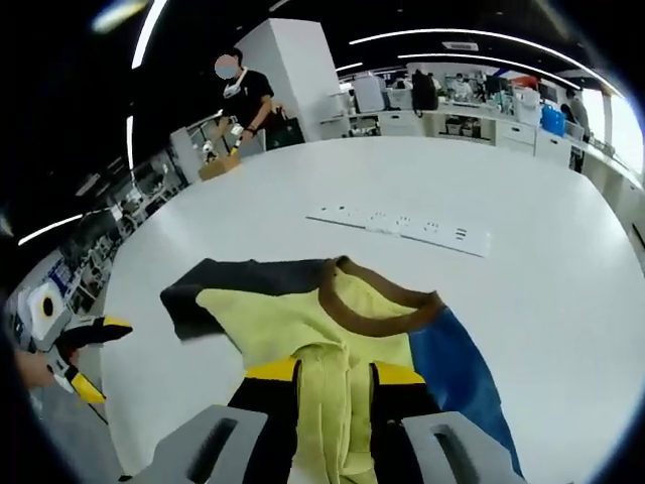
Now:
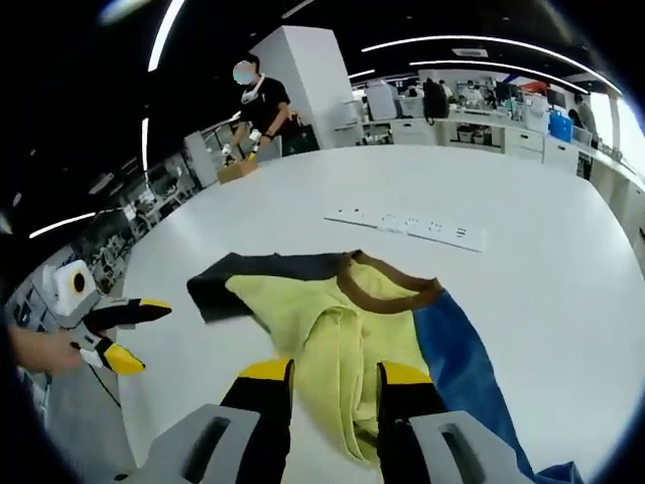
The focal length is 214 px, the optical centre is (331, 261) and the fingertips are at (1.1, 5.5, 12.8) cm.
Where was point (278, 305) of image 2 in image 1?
[250, 327]
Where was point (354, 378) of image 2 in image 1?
[339, 426]
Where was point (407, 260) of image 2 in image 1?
[401, 265]
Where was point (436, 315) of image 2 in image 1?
[436, 336]
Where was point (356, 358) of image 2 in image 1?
[341, 400]
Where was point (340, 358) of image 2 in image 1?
[322, 402]
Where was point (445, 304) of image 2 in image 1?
[447, 323]
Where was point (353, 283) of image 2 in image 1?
[338, 300]
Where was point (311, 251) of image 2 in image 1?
[292, 257]
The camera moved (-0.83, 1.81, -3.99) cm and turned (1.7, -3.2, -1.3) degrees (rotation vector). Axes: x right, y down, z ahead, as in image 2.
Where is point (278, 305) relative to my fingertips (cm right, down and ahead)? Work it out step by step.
Same point in image 1: (250, 327)
Lens distortion: too large to triangulate
Estimated depth ≈ 22.5 cm
Right of the camera ≈ -5.8 cm
Down from the camera ≈ 4.8 cm
From the fingertips = (right, down, depth) - fingertips = (-5.8, 4.8, 22.5) - (1.1, 5.5, 12.8) = (-6.9, -0.7, 9.7) cm
Would closing now pinch that exact spot? no
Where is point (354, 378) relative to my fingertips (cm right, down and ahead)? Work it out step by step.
Same point in image 1: (339, 426)
Lens distortion: too large to triangulate
Estimated depth ≈ 13.7 cm
Right of the camera ≈ 1.6 cm
Down from the camera ≈ 8.4 cm
From the fingertips = (right, down, depth) - fingertips = (1.6, 8.4, 13.7) - (1.1, 5.5, 12.8) = (0.5, 2.9, 0.9) cm
Would closing now pinch that exact spot? no
